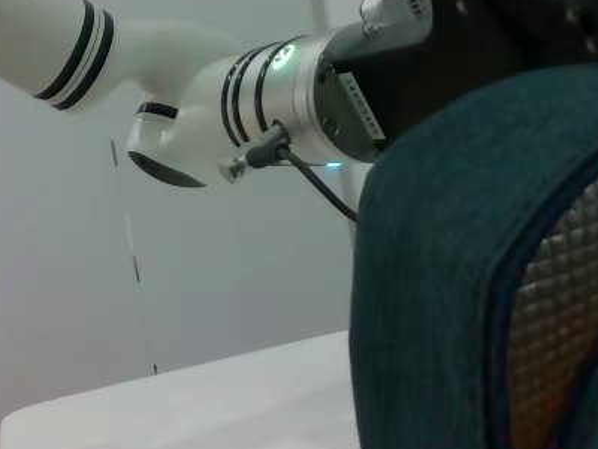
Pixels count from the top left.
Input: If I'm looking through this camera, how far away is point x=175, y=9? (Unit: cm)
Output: 136.4
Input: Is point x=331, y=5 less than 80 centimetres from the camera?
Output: nope
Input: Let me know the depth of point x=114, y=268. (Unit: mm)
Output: 1450
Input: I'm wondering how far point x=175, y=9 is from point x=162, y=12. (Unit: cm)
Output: 2.1
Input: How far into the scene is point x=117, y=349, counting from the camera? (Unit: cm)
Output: 147.9
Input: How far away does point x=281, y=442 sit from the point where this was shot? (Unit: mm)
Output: 590
